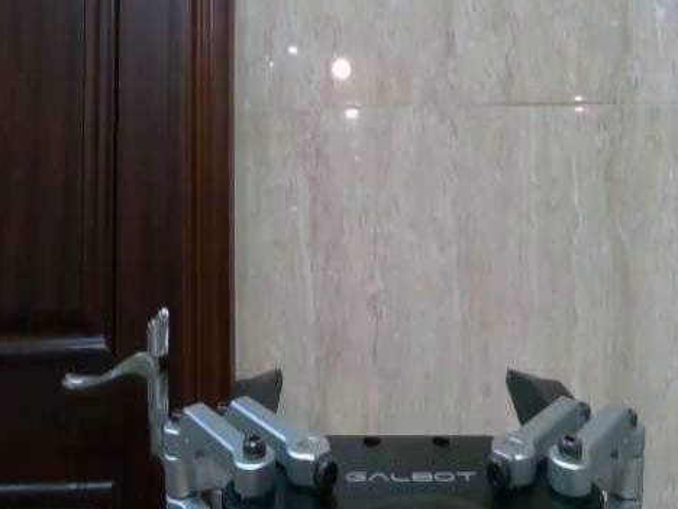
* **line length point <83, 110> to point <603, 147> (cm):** 66.5
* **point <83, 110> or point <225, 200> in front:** point <225, 200>
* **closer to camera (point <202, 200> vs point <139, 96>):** point <202, 200>
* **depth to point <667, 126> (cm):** 50.4
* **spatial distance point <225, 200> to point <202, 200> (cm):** 2.6
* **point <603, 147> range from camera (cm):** 50.9
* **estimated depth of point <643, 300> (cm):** 50.4
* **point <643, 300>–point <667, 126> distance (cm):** 15.2
